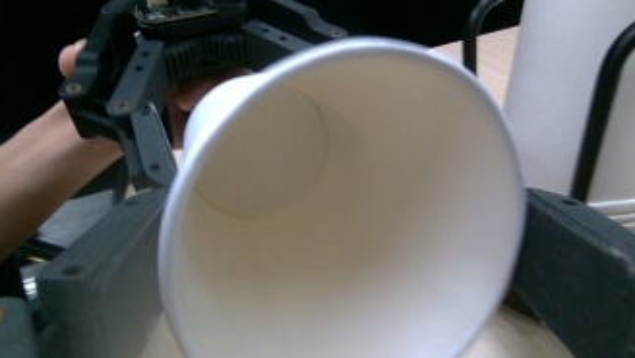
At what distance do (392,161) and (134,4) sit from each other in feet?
0.486

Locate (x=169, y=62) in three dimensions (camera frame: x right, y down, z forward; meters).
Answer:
(-0.061, -0.048, 0.171)

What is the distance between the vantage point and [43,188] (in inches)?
10.22

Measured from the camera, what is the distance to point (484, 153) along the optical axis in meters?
0.074

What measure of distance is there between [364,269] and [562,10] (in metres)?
0.121

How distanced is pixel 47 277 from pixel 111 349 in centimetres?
1.6

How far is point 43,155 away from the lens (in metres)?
0.253

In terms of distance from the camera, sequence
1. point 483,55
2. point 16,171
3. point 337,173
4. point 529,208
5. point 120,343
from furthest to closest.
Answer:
point 483,55 > point 16,171 > point 337,173 > point 529,208 > point 120,343

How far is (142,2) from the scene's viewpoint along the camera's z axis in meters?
0.182

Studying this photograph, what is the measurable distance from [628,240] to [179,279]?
8.3 cm

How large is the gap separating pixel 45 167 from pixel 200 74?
139mm

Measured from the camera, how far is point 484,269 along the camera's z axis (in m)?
0.081

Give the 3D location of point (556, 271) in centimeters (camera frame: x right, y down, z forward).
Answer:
(5.0, 2.0, 9.0)

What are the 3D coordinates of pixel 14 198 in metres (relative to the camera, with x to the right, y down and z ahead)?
(-0.191, 0.012, 0.258)

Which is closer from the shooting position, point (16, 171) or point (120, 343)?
point (120, 343)

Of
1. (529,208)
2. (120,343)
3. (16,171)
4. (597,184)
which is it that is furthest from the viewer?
(16,171)

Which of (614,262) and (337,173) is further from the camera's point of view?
(337,173)

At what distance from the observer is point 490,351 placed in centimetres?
18.4

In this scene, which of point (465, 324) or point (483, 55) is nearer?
point (465, 324)

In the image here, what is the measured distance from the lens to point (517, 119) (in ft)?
0.591

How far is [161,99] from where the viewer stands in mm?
163

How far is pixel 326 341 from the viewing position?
0.282 feet

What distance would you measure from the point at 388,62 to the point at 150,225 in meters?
0.058
